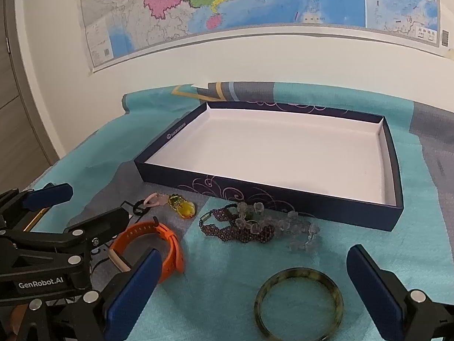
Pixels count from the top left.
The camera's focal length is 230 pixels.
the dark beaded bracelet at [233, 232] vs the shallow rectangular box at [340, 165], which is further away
The shallow rectangular box
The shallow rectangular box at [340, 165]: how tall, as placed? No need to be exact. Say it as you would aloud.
Three centimetres
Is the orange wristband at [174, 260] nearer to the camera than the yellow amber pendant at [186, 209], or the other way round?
The orange wristband
